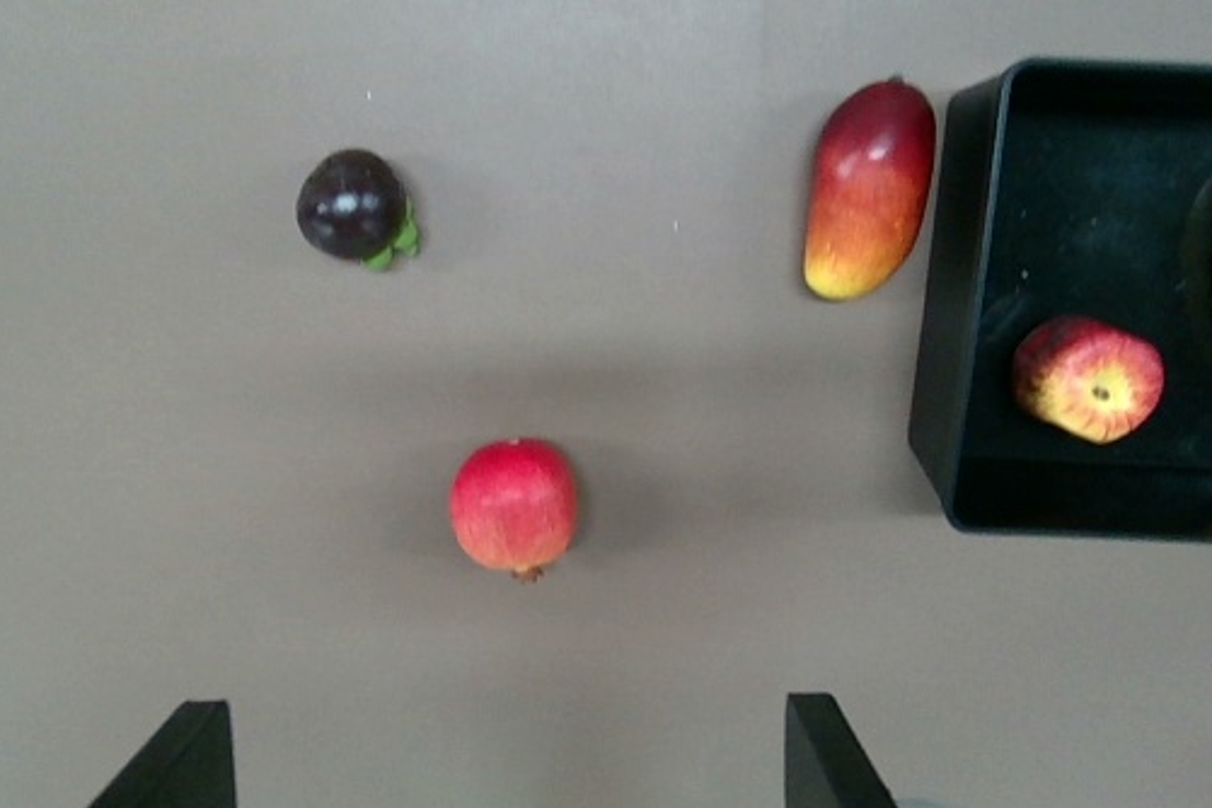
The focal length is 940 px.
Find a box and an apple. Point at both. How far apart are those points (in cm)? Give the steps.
Box: at (1089, 177), depth ≈ 54.3 cm
Apple: at (1084, 376), depth ≈ 50.7 cm
Difference across the image ≈ 11.8 cm
Depth difference = 54.3 − 50.7 = 3.6 cm
Total distance = √(difference across the image² + depth difference²) = √(11.8² + 3.6²) = 12.3 cm
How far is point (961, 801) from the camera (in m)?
0.641
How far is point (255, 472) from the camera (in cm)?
60.3
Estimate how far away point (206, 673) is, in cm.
63.9
